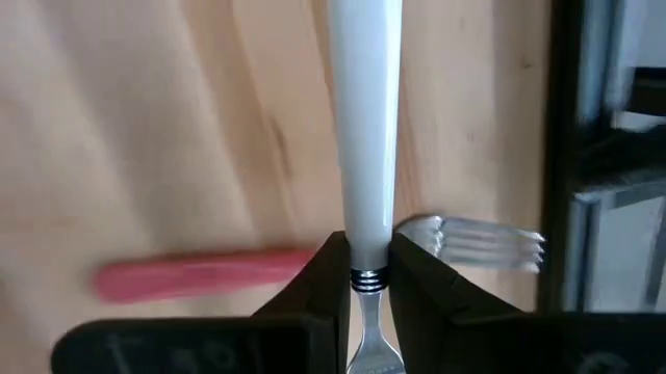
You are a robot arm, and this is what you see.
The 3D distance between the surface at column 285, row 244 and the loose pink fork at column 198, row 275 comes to 4 centimeters.
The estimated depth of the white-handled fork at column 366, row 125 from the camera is 8 centimeters.
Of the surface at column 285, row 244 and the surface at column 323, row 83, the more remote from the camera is the surface at column 285, row 244.
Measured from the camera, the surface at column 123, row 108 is 13 centimeters away.
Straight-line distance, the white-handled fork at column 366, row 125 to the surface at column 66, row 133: 12 centimeters.
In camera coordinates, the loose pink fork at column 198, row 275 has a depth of 15 centimeters.
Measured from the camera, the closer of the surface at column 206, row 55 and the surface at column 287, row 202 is the surface at column 206, row 55.
